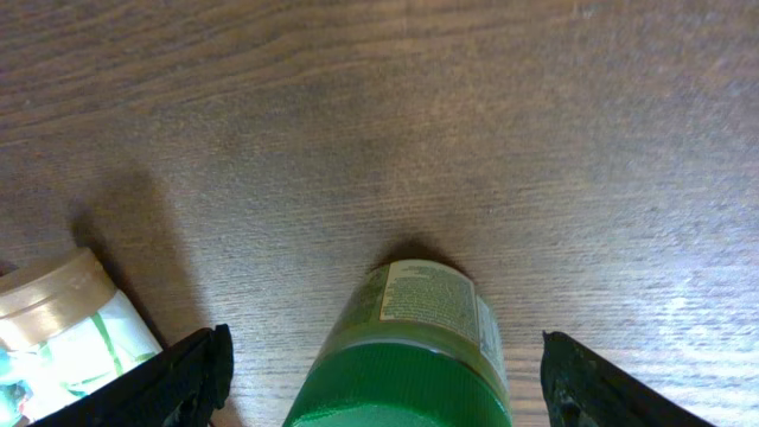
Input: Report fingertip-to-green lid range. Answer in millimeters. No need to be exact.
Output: 8 mm.
